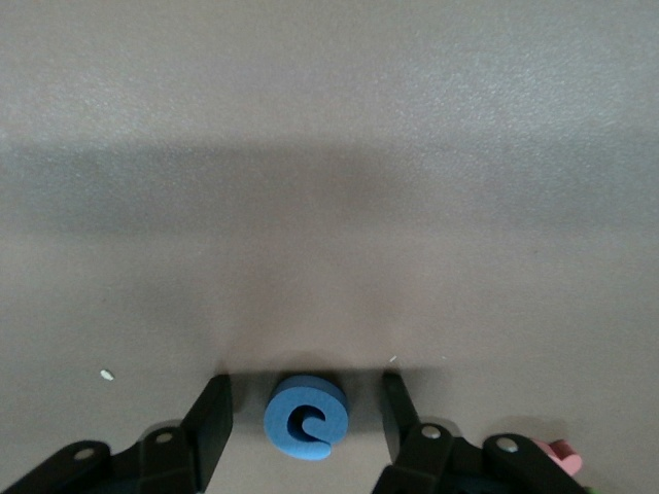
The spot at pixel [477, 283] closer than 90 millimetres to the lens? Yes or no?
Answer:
no
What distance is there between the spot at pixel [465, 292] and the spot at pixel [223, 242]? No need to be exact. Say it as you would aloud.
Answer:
eighty-eight millimetres
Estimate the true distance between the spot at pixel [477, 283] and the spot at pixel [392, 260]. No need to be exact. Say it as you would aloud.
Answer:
thirty-two millimetres
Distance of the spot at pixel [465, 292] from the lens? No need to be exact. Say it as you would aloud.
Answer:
one hundred forty-three millimetres
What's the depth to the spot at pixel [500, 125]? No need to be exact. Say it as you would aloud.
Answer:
one hundred twenty-nine millimetres
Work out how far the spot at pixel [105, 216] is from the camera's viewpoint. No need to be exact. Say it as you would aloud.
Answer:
one hundred thirty-nine millimetres
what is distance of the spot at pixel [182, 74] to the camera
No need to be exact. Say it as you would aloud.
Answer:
one hundred twenty-eight millimetres
